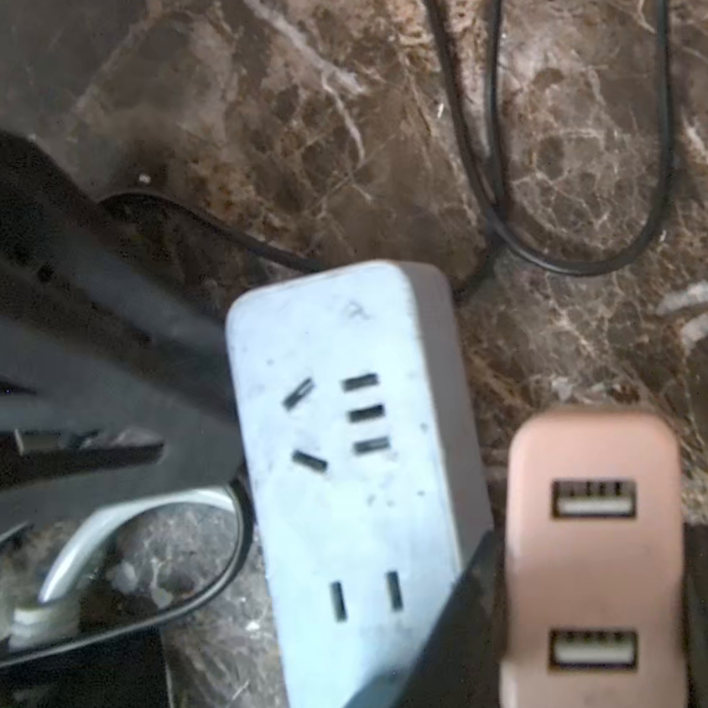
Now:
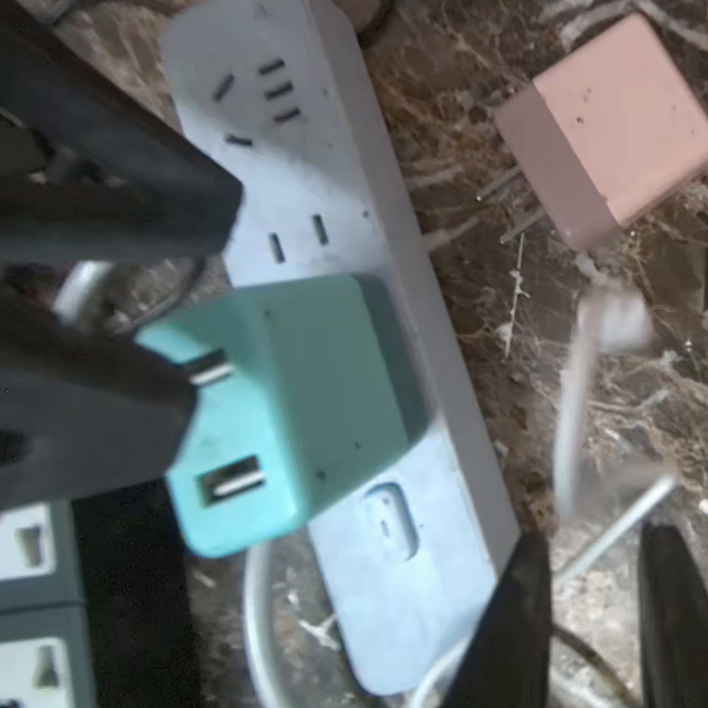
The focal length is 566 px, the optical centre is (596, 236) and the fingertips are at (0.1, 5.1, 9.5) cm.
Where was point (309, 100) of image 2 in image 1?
[402, 432]
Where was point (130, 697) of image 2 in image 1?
out of view
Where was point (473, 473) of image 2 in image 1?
out of view
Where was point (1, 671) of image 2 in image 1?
out of view
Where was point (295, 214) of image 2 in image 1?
[367, 566]
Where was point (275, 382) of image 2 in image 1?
out of view
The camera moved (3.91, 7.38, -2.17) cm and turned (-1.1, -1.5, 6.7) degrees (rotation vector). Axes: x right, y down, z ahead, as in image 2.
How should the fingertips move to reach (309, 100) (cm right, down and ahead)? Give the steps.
Match in image 1: (402, 432)
Lens distortion: small
Without the rotation = (402, 432) rotated by (1.1, 1.5, -6.7) degrees = (443, 438)
Disparity in y = 438 - 100 = 338 px
Pixels from centre = 438 - 236 = 202 px
Depth = (focal length * move down - pixels from centre * move ahead) / disparity = (566 * 7.38 - 202 * (-2.17)) / 338 = (4177.08 - (-438.34)) / 338 = 4615.42 / 338 = 13.7 cm
Right of the camera ≈ -7.0 cm
Down from the camera ≈ -3.1 cm
Offset = (right, down, depth) - fingertips = (-7.0, -3.1, 13.7) - (0.1, 5.1, 9.5) = (-7.1, -8.2, 4.2) cm
Would closing now pinch that exact spot? no
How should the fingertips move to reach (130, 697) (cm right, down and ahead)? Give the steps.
Match in image 1: out of view, so can't triangulate
Depth by eye ≈ 15.7 cm
Right of the camera ≈ -13.0 cm
Down from the camera ≈ 12.0 cm
Offset = (right, down, depth) - fingertips = (-13.0, 12.0, 15.7) - (0.1, 5.1, 9.5) = (-13.1, 6.9, 6.2) cm
Would closing now pinch that exact spot? no
